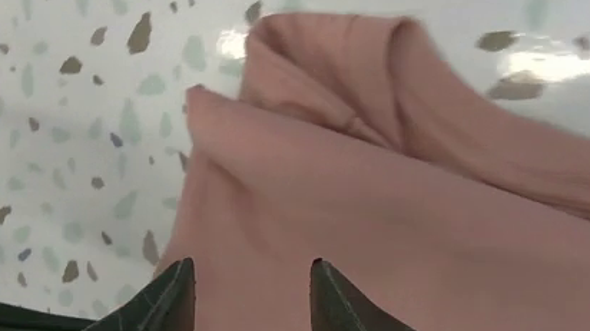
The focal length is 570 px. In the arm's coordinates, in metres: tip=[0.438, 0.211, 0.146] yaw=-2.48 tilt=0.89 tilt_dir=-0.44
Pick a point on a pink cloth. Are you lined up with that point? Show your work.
Pink cloth: at (357, 158)
Spot straight below the gripper: (375, 224)
Offset right in the image ≈ -0.006 m
Offset up in the image ≈ 0.028 m
Image right, in the arm's axes = (cos(yaw), sin(yaw)) = (cos(-2.48), sin(-2.48)) = (-0.789, -0.614)
Image up, in the arm's axes = (-sin(yaw), cos(yaw)) = (0.614, -0.789)
Move = offset right * image right + offset up * image up = -0.006 * (-0.789, -0.614) + 0.028 * (0.614, -0.789) = (0.022, -0.018) m
Target = tip + move = (0.438, 0.211) + (0.022, -0.018) = (0.460, 0.193) m
Distance to move = sqrt(0.022^2 + (-0.018)^2) = 0.028 m
Lined up (within 0.02 m)? 0.028 >= 0.02, so no
